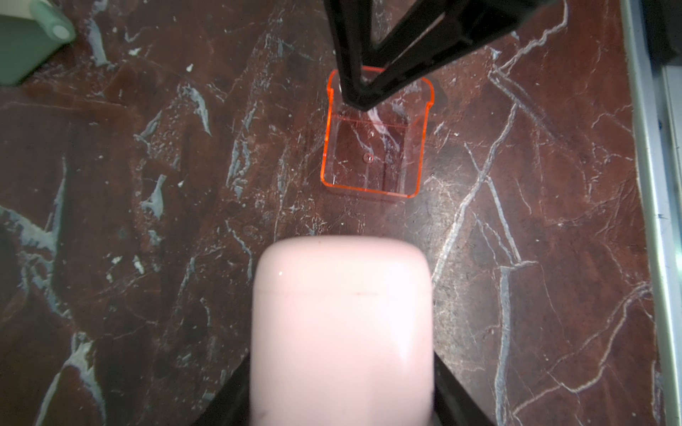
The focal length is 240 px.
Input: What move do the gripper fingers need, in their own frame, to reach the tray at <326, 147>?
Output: left: 0.9 cm, up: 5.3 cm and forward: 9.0 cm
